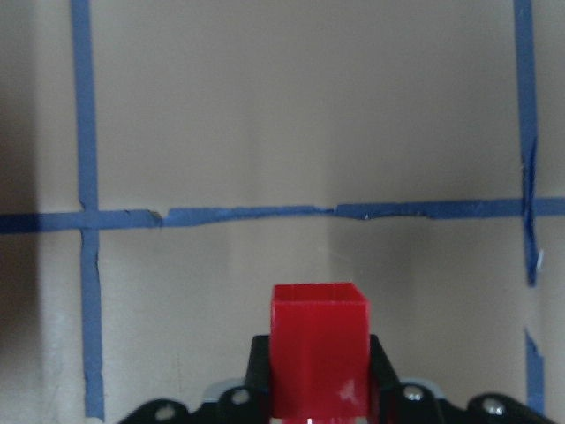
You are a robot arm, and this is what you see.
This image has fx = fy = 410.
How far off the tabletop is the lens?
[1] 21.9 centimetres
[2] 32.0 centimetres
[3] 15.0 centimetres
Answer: 1
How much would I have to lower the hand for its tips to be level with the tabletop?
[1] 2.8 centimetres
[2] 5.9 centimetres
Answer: 2
